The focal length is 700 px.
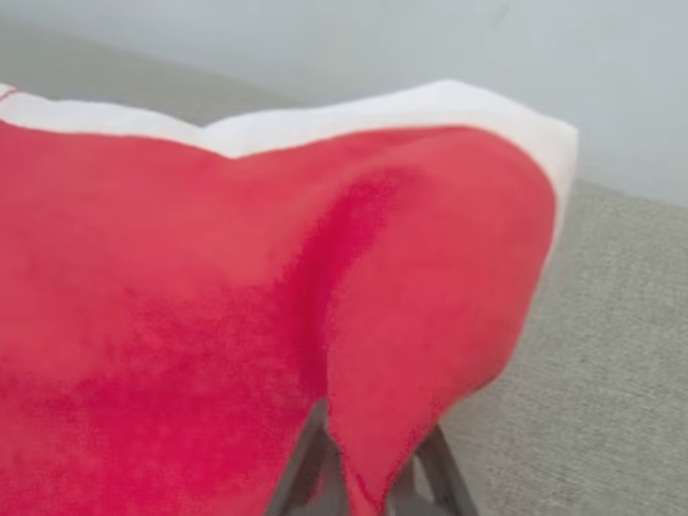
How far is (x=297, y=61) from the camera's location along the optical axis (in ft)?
1.604

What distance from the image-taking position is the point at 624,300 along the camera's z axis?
0.214 metres

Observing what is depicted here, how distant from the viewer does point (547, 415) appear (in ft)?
0.578

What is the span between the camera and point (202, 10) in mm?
498

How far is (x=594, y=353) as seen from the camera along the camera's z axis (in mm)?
194

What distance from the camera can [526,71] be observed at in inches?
16.87

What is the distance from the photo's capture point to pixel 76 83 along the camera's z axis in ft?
1.077

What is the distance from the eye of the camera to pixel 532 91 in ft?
1.417

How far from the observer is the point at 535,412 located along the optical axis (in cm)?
17.7
